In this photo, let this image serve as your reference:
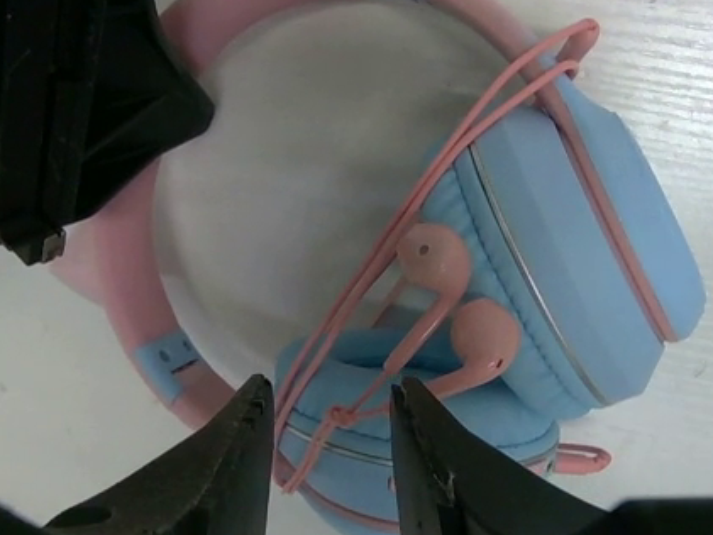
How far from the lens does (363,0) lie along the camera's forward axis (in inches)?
8.59

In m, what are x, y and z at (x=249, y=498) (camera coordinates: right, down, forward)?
(-0.019, 0.040, 0.114)

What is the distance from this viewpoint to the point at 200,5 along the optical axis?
0.668 ft

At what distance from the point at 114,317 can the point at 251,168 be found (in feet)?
0.241

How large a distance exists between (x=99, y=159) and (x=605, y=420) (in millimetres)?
189

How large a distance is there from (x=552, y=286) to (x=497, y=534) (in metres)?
0.105

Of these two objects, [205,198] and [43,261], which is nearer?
[43,261]

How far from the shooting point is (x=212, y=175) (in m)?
0.249

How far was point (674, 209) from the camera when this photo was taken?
0.208 meters

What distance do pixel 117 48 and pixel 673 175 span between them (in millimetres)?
166

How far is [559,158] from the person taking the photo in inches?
6.36

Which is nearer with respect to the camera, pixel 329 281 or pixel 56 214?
pixel 56 214

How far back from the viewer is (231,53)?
0.235 metres

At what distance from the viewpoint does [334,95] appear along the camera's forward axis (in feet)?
0.751

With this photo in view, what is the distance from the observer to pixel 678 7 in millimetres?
195

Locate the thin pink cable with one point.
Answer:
(432,176)

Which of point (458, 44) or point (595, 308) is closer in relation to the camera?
point (595, 308)

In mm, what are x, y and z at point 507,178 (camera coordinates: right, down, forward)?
(36, -21, 161)
